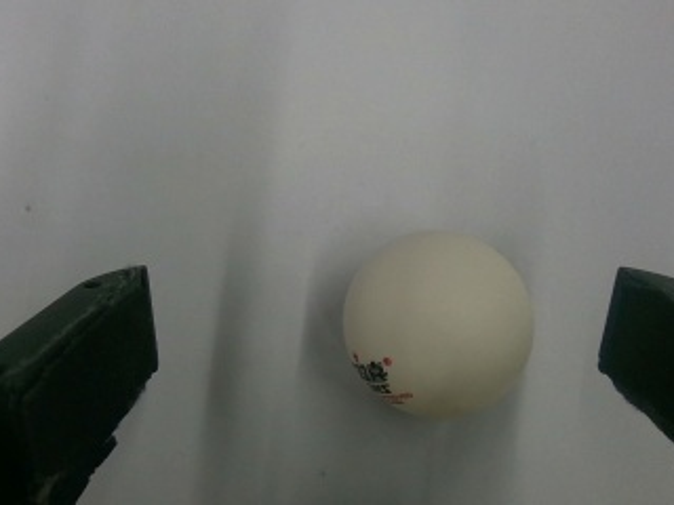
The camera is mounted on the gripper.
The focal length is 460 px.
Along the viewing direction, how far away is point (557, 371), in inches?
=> 4.8 in
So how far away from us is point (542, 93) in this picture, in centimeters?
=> 12.8 cm
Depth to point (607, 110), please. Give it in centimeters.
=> 12.8 cm
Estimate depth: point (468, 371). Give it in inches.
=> 3.4 in
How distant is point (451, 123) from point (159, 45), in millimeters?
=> 86 mm
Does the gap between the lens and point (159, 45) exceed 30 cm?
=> No
